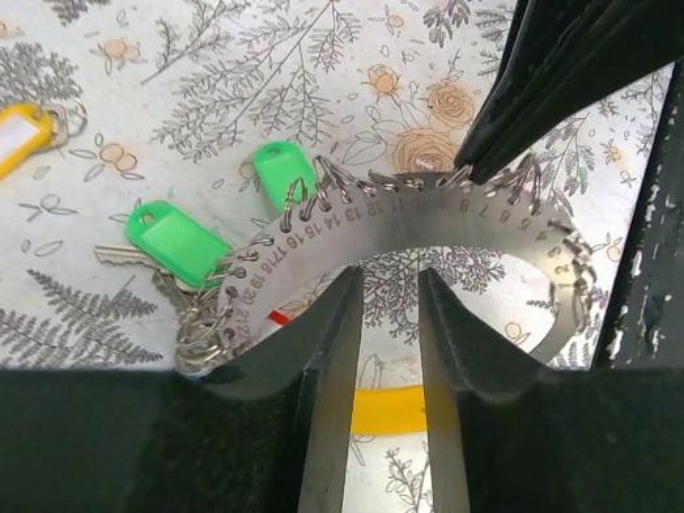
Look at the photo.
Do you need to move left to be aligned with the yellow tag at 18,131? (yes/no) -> Yes.
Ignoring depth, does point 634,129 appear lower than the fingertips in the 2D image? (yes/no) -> No.
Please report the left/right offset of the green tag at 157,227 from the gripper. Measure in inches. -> 3.7 in to the left.
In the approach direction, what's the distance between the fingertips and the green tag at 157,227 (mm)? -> 47 mm.
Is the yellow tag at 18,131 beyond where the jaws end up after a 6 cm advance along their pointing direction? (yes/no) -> Yes.
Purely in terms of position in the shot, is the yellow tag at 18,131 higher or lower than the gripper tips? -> Higher.
